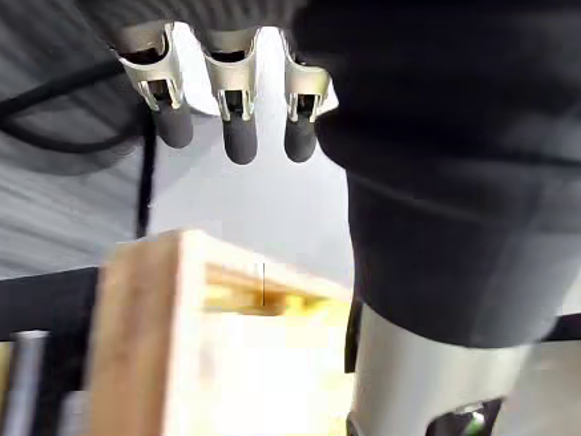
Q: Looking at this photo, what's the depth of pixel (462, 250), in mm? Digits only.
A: 56
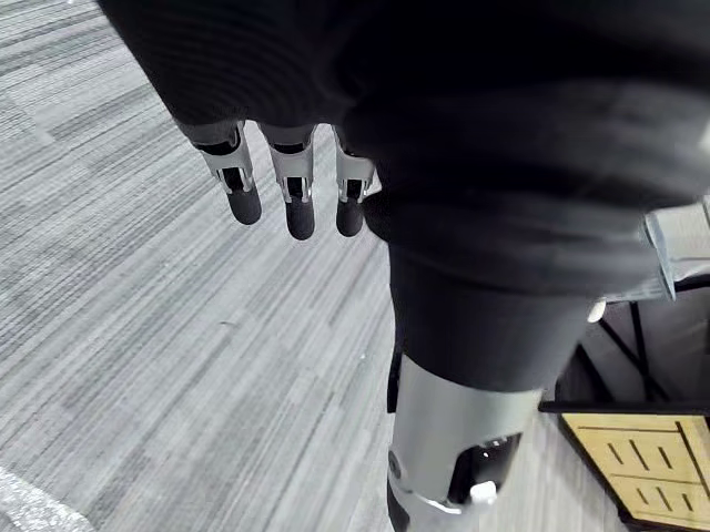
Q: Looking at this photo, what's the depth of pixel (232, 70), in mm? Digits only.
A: 67
